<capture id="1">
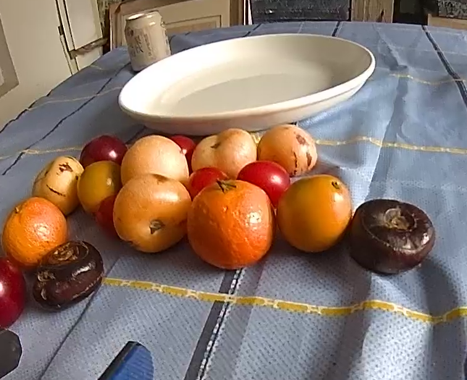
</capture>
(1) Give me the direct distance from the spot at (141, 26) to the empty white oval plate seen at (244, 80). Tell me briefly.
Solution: Roughly 21.9 centimetres.
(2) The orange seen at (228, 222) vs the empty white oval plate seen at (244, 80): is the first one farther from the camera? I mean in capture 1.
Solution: No
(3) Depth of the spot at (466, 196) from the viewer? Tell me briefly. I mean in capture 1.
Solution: Estimated at 20.8 centimetres.
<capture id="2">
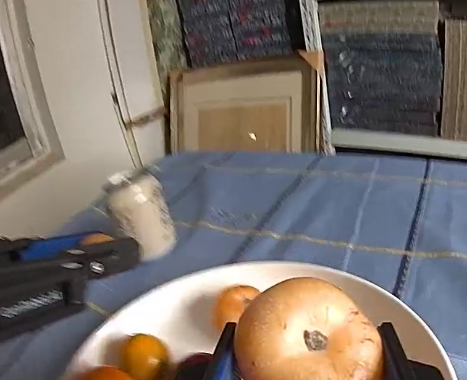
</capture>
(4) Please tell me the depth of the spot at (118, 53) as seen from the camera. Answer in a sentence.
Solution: Its depth is about 137.9 centimetres.
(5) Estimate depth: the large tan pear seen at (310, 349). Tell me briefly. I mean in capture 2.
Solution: Maybe 8.9 centimetres.
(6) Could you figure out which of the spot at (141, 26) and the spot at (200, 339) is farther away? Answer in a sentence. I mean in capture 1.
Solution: It would be the spot at (141, 26).
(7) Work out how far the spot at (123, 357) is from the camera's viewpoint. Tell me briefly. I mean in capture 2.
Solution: Roughly 23.4 centimetres.
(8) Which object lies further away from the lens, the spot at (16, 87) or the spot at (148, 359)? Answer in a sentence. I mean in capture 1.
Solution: The spot at (16, 87) is farther.
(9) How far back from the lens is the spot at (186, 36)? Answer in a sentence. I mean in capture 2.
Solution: It's roughly 156.6 centimetres from the lens.
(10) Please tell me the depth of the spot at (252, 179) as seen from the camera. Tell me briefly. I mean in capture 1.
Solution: 21.6 centimetres or so.
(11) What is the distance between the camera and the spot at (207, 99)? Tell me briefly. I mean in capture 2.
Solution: 143.4 centimetres.
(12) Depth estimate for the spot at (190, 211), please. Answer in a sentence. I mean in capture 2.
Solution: It's roughly 49.2 centimetres from the lens.
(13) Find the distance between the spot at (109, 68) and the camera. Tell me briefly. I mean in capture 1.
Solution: Approximately 64.4 centimetres.
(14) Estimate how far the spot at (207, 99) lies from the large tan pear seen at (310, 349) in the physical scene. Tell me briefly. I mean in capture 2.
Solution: ~140.5 centimetres
